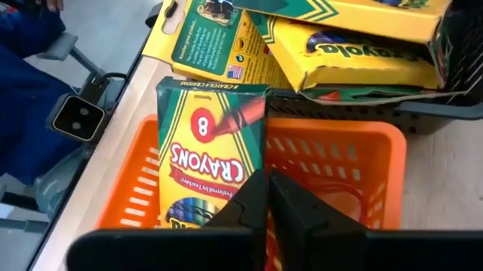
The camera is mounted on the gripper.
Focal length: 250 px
Which direction, left or right, aligns the end effector with the top box @ (404, 19)?
Right
How much farther forward along the gripper's pointing direction is the yellow-and-green crayon box @ (327, 56) than the fingertips?
0.4 inches
What left-right shift would put the TCP in line with the yellow-and-green crayon box @ (327, 56)?
Right: 1.0 inches
What forward distance along the tool axis separates the fingertips from the top box @ (404, 19)?
0.4 inches
